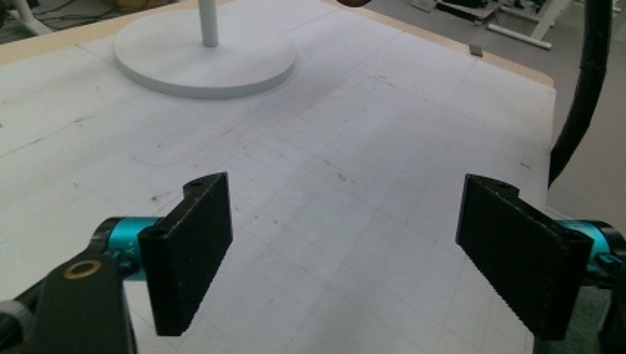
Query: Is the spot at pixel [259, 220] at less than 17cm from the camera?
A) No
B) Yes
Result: A)
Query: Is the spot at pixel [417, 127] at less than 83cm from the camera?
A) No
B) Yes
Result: B)
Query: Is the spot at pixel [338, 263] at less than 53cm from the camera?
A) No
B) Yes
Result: B)
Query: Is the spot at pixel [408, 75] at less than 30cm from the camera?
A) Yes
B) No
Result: B)
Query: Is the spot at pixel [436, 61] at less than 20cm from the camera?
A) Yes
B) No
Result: B)
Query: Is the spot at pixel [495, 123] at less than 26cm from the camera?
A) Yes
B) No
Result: B)
